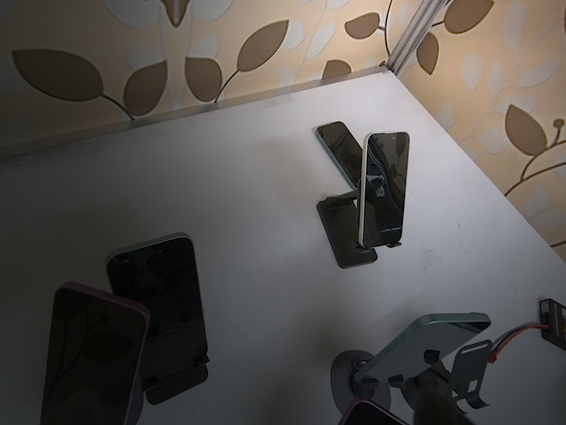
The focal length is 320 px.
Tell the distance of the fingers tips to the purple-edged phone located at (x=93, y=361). It measures 8.2 inches.
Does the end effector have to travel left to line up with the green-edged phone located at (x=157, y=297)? yes
